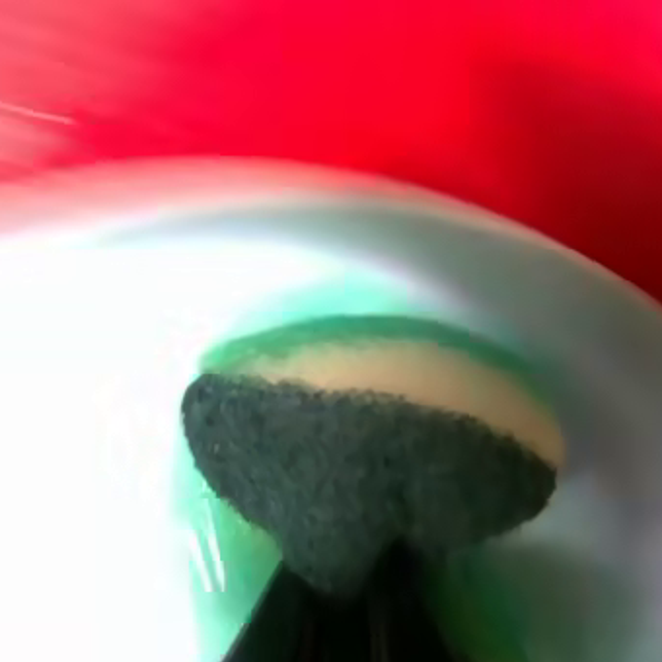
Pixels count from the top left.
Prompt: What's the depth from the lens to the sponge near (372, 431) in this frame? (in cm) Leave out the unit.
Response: 8.9

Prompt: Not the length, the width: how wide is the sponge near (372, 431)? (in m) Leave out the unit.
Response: 0.048

